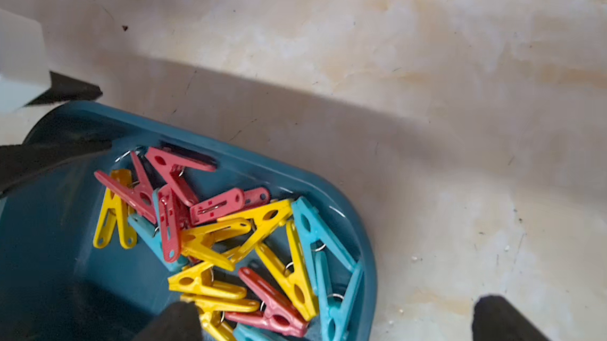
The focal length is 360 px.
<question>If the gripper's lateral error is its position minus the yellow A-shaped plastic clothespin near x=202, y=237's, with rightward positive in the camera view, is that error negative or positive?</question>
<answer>positive</answer>
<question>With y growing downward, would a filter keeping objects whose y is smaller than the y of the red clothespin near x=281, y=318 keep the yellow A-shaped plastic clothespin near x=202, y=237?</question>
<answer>yes</answer>
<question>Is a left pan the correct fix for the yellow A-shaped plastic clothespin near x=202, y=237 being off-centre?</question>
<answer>yes</answer>
